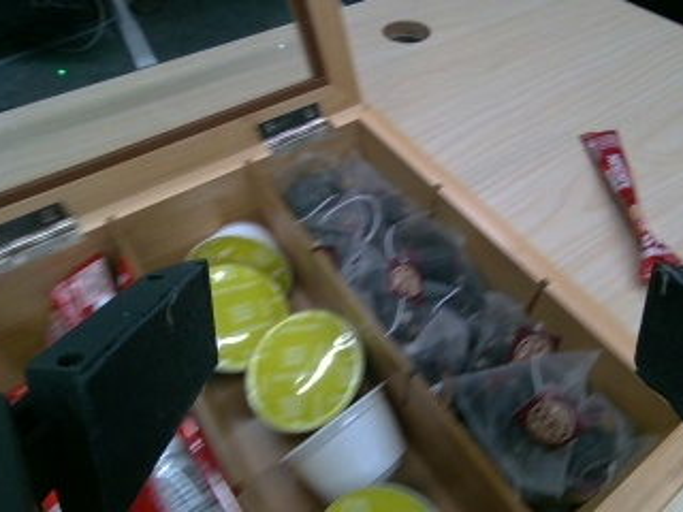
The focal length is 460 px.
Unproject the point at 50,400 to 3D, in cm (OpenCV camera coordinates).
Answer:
(-3.6, 1.8, 6.1)

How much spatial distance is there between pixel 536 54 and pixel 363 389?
0.395m

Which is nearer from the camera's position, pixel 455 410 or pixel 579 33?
pixel 455 410

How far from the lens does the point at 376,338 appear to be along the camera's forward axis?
18.2 cm

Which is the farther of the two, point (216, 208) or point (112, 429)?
point (216, 208)

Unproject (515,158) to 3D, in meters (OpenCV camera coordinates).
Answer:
(0.134, -0.075, 0.346)

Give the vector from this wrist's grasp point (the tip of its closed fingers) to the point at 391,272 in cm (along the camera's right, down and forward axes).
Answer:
(0.3, 0.0, 9.9)

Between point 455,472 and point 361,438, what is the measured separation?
0.038 m

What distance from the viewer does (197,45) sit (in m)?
1.777

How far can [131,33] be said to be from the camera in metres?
1.859

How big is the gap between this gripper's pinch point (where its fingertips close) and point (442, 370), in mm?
91

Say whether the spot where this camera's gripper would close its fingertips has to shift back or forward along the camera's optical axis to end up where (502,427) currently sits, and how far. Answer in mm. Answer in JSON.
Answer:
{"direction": "forward", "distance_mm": 58}

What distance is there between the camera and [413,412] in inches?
7.24

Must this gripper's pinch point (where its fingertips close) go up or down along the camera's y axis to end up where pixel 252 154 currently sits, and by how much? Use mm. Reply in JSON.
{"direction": "up", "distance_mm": 61}

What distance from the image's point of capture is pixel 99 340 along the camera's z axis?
67 millimetres

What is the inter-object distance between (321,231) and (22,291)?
5.42 inches

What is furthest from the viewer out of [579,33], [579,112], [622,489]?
[579,33]

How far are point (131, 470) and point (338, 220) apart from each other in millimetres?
172

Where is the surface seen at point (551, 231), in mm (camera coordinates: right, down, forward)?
(141, -16, 299)

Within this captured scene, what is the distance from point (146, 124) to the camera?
0.400m

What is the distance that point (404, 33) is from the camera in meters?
0.479

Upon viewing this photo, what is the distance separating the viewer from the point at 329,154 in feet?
0.864

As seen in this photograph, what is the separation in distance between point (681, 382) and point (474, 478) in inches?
3.88

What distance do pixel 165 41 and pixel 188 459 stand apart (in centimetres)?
196.1

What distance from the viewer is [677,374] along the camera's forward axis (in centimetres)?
7.7

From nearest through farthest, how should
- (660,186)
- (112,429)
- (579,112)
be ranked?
(112,429), (660,186), (579,112)

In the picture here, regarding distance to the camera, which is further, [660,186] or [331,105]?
[660,186]
